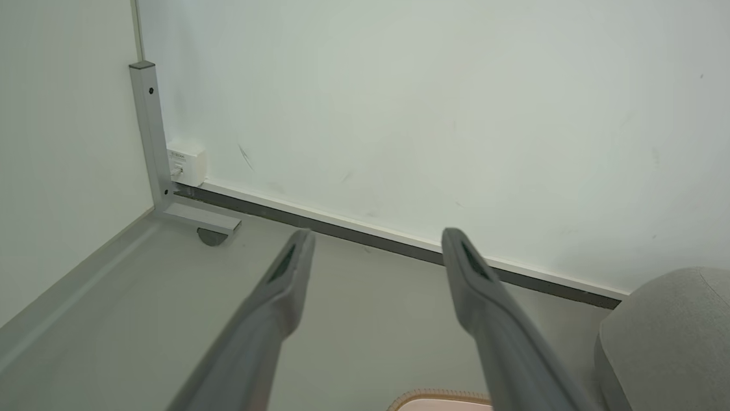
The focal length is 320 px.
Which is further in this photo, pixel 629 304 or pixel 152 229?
pixel 152 229

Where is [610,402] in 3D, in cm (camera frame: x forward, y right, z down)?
(57.4, 47.8, 38.3)

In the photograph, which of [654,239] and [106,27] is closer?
[106,27]

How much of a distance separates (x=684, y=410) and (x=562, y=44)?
0.63 metres

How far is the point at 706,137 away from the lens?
608mm

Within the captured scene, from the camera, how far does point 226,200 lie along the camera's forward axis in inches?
34.18

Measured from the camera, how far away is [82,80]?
0.47 m

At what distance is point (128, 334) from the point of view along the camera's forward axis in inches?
21.82

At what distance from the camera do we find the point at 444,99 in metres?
0.66

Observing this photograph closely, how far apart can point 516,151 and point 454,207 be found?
190mm

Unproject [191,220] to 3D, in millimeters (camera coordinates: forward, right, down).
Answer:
(724, -395, 34)

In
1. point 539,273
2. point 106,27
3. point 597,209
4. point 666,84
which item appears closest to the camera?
point 106,27

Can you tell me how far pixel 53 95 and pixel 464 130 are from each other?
703mm

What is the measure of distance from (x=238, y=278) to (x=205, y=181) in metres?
0.31

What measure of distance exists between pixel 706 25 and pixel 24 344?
1295 millimetres

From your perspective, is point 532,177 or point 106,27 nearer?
point 106,27

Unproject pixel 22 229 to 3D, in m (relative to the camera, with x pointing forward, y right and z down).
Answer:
(0.432, -0.488, 0.034)

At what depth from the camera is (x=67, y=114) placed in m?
0.46

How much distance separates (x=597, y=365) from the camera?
2.065 feet

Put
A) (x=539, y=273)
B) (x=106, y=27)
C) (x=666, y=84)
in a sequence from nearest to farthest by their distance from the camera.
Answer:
(x=106, y=27) → (x=666, y=84) → (x=539, y=273)

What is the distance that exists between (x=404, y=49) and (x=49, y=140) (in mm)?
601

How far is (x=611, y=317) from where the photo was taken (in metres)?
0.62

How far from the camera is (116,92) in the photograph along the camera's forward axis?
0.54 m
